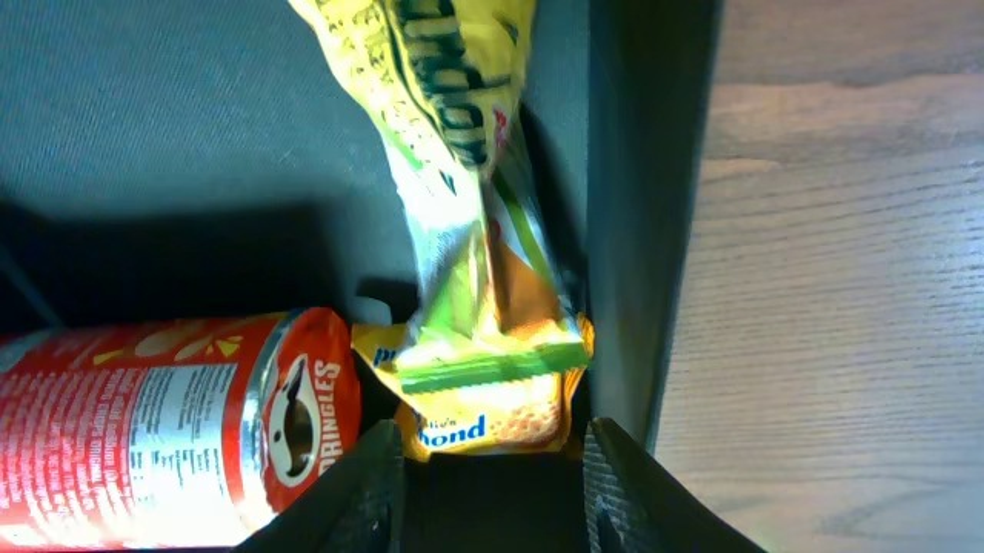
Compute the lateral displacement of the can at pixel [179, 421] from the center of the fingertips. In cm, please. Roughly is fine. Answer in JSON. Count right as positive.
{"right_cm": -8}
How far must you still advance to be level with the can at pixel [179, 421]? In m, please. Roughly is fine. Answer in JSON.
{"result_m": 0.02}
